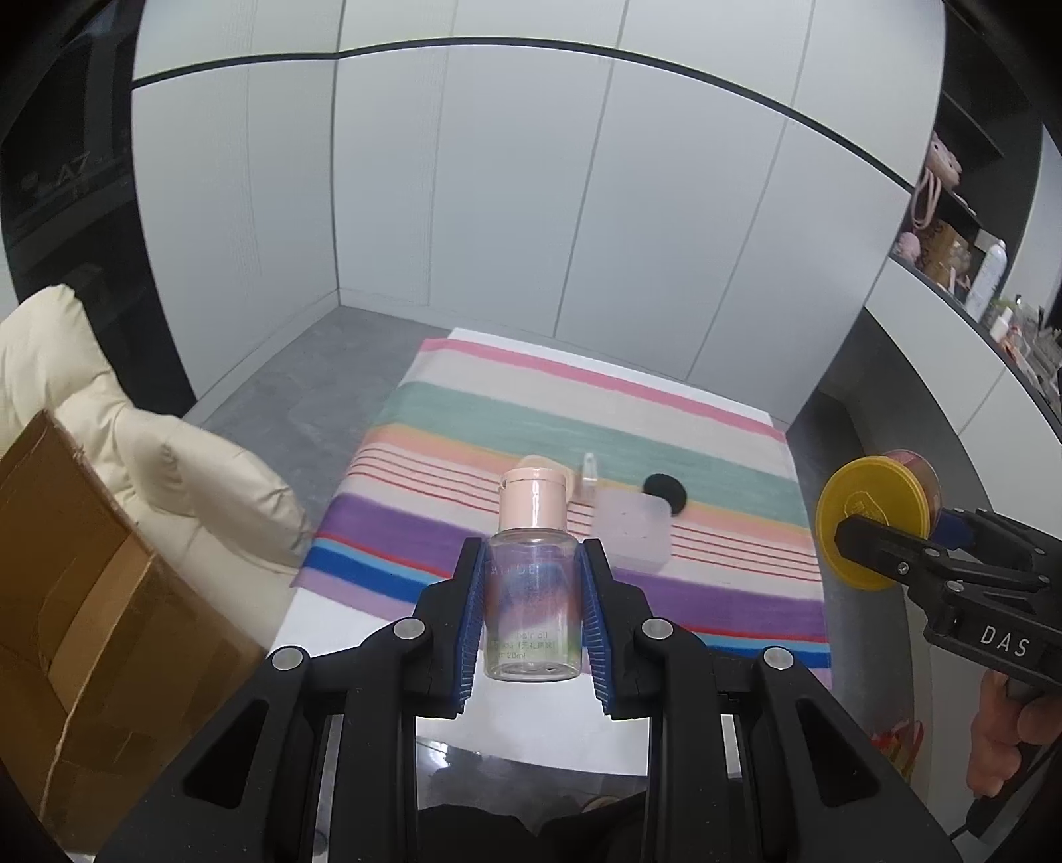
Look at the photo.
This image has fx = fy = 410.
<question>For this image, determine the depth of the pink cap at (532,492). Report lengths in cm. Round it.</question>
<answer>About 12 centimetres</answer>
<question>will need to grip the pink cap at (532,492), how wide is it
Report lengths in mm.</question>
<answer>About 19 millimetres</answer>
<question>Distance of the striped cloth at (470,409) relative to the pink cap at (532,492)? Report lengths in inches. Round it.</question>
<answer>About 16 inches</answer>
